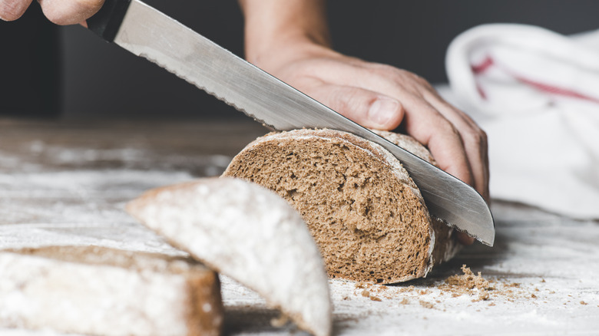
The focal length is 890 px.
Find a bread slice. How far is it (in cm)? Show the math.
Pixel: (352, 201)
Opposite edges: (258, 139), (440, 261)
Size in the image = √((440 − 258)² + (261 − 139)²) = 219 px
True size ≈ 11.5 cm
Distance from the camera = focal length × true size / size in the image = 890 × 11.5 / 219 = 46.7 cm
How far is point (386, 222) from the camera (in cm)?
46.5
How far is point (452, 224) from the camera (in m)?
0.476
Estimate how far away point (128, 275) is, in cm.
36.4
